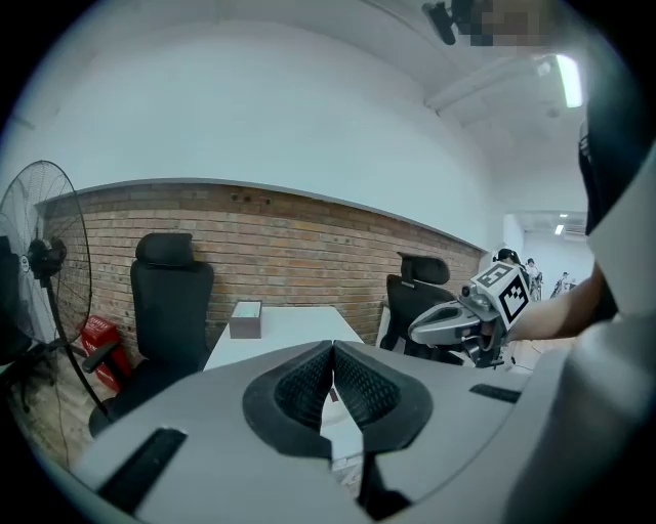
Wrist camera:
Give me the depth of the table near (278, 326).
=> I'd estimate 70cm.
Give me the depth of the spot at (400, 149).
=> I'd estimate 96cm.
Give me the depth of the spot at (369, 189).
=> I'd estimate 92cm.
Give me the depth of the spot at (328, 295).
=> I'd estimate 106cm.
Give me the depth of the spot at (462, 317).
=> I'd estimate 19cm.
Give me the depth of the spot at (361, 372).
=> I'd estimate 7cm.
